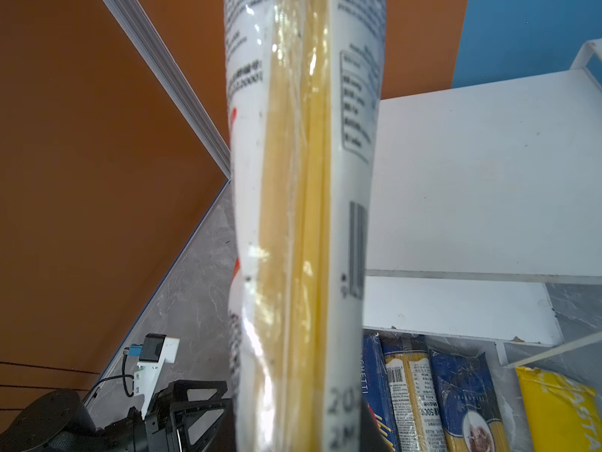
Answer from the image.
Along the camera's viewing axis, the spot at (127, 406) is 21 inches out.
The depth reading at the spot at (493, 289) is 12 inches.
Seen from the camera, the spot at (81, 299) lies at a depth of 22 inches.
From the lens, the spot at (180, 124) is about 27 inches away.
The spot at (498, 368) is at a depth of 16 inches.
